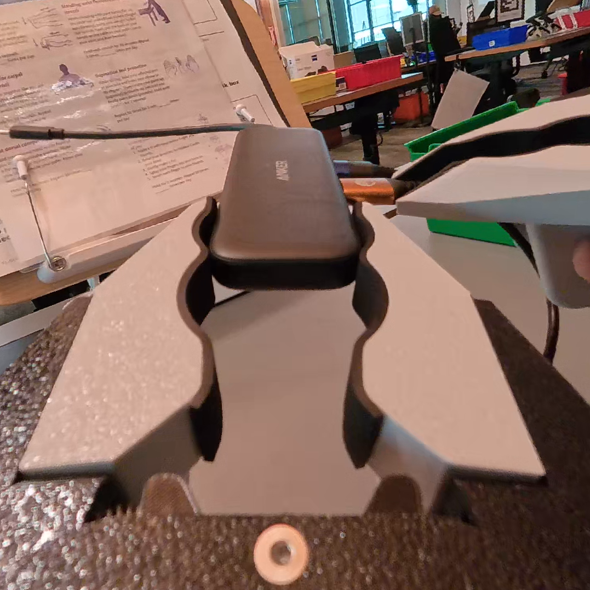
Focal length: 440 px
1. What distance separates pixel column 433, row 348 from the camera? Round it.
8 cm.
2. At what distance from the camera does pixel column 153, row 136 appear? Round it.
35 cm.
3. Say which is nearer to the lens: pixel column 577, row 345 or pixel column 571, row 545.
Pixel column 571, row 545.
4. Need to know if pixel column 178, row 259 is further from the camera than pixel column 6, row 407. Return a boolean.
True
5. What's the depth of pixel column 118, row 347 in this frame? Round it.
8 cm.
